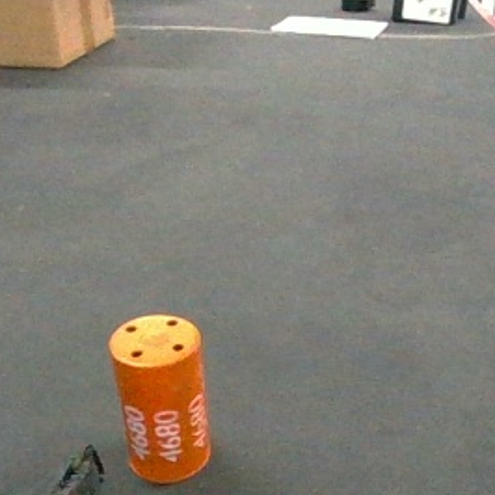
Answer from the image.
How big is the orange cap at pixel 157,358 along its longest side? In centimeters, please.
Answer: 9.1 cm
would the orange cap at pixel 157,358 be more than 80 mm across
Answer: no
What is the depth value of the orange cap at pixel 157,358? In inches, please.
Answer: 14.4 in
